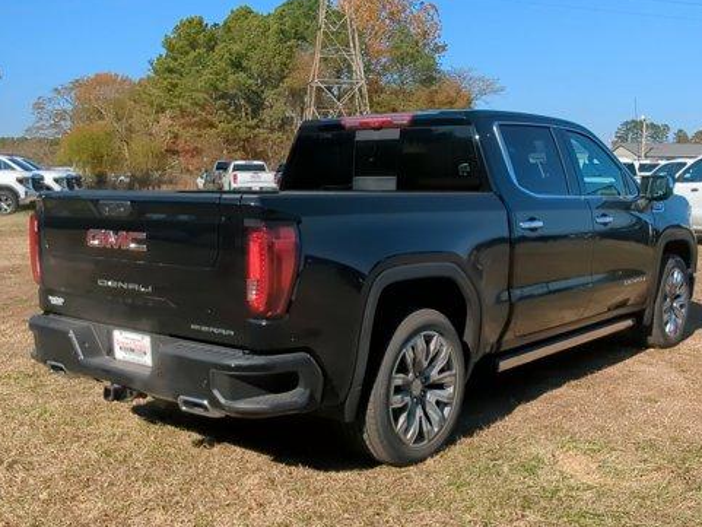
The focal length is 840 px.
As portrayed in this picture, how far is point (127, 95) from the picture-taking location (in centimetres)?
6153

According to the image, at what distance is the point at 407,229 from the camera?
4104 mm

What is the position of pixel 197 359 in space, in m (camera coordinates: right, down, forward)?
(-0.66, 0.41, 3.60)

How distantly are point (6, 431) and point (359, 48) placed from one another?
44153 mm

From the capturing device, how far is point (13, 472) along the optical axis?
4091mm

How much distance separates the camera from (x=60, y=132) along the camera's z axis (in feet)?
216

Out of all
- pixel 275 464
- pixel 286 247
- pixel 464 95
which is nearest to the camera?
pixel 286 247

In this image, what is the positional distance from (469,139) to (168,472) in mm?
2520

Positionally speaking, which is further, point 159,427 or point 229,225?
point 159,427

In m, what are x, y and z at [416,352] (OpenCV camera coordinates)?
(0.33, 0.45, 4.22)

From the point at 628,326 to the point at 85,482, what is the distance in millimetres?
4257

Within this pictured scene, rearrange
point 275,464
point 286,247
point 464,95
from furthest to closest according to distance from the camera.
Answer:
point 464,95, point 275,464, point 286,247

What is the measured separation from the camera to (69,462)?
4.24 m

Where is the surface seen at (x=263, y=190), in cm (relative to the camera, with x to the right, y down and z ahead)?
(-40, -33, 384)

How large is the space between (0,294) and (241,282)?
6.66 m

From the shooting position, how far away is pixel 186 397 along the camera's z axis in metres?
3.67

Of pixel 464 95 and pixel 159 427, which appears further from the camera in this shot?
pixel 464 95

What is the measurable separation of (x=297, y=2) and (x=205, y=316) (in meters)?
61.8

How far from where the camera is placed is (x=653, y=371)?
617 cm

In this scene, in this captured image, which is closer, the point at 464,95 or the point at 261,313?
the point at 261,313

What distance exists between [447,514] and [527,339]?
5.61 feet

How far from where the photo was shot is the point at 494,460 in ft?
14.1

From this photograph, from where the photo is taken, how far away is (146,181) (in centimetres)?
4605
